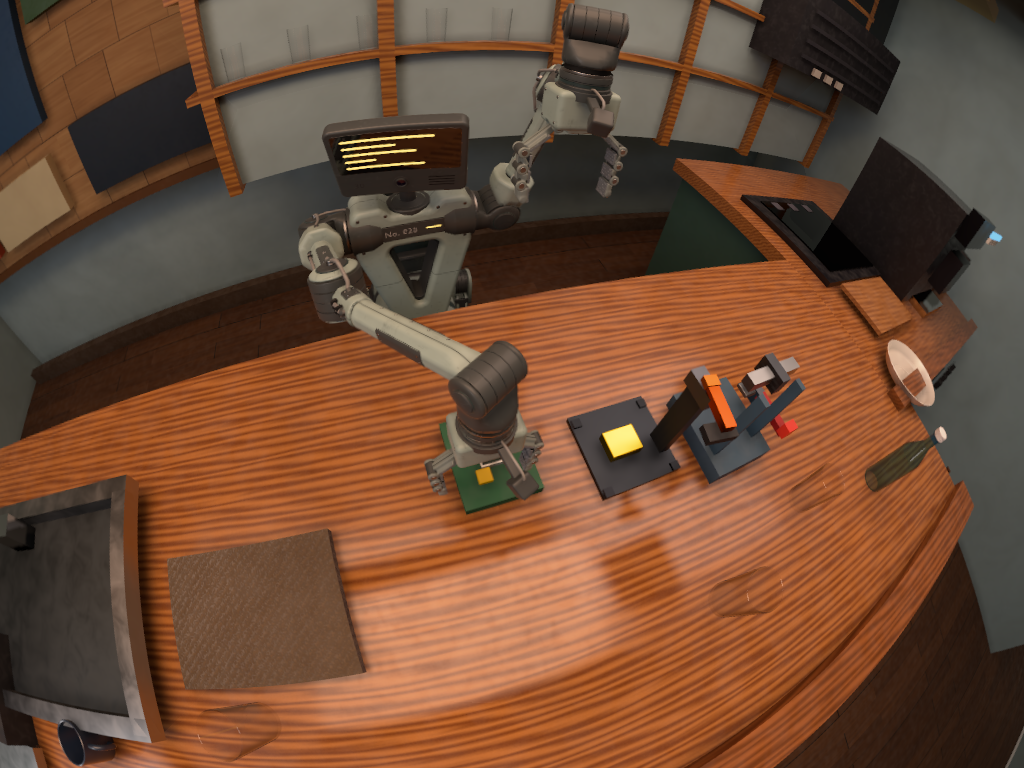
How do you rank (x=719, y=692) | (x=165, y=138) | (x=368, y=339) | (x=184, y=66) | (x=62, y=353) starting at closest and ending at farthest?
1. (x=719, y=692)
2. (x=368, y=339)
3. (x=184, y=66)
4. (x=165, y=138)
5. (x=62, y=353)

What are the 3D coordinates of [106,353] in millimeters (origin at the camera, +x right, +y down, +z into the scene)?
(-2743, -206, 1767)

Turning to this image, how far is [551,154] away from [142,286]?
2788 millimetres

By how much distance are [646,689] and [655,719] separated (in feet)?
0.186

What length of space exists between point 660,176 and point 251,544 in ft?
10.474

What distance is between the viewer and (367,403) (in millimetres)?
713

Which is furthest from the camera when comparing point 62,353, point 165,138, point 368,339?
point 62,353

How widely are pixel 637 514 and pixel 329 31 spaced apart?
5.010 feet

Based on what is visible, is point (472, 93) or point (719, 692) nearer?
point (719, 692)

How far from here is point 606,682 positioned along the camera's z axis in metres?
0.481

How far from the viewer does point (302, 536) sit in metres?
0.547

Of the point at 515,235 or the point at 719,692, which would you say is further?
the point at 515,235

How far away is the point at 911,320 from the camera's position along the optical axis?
3.643ft

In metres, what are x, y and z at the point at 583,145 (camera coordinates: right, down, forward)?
(0.457, -1.525, 2.267)

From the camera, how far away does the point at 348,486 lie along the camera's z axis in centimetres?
62.2

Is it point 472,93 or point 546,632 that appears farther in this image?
point 472,93

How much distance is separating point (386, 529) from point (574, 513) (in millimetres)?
302

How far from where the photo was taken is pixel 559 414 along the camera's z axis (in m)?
0.734

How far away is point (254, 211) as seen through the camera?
6.059 ft

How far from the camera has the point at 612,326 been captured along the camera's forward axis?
869 millimetres

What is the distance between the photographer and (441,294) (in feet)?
3.438

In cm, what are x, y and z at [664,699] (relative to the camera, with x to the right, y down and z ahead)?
(23.5, 48.5, 46.2)

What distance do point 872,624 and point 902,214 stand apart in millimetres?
1578
